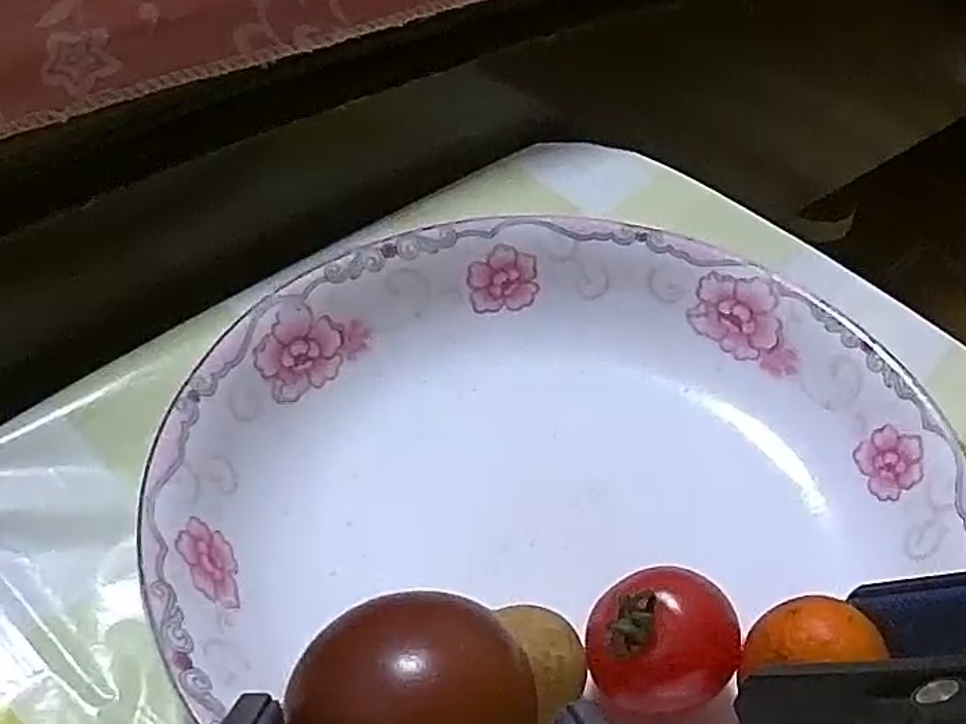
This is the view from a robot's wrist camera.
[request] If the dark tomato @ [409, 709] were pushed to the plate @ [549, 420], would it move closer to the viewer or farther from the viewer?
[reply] Farther
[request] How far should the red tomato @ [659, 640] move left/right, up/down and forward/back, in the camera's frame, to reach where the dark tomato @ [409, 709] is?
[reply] 4.5 cm to the left, 0.5 cm down, 3.2 cm back
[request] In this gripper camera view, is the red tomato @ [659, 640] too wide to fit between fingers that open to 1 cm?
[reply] Yes
